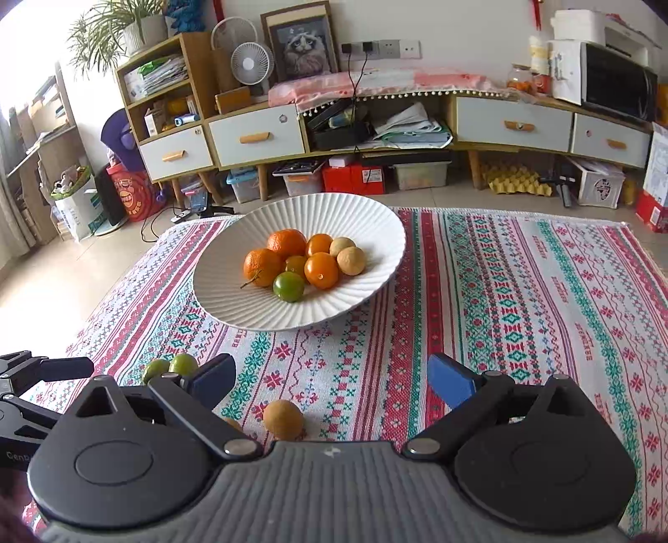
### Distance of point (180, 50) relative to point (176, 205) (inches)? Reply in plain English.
The distance separating point (176, 205) and point (180, 50) is roughly 22.3 inches.

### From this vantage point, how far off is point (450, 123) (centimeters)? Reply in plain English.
From the lens, point (450, 123) is about 70.2 centimeters away.

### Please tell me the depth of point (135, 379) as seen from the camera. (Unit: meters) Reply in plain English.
In this image, the depth of point (135, 379) is roughly 0.189 meters.

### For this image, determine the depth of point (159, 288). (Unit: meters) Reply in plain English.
Relative to the camera, point (159, 288) sits at a depth of 0.271 meters.

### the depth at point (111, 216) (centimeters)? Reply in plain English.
Seen from the camera, point (111, 216) lies at a depth of 102.7 centimeters.

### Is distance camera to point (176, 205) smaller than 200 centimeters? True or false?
true

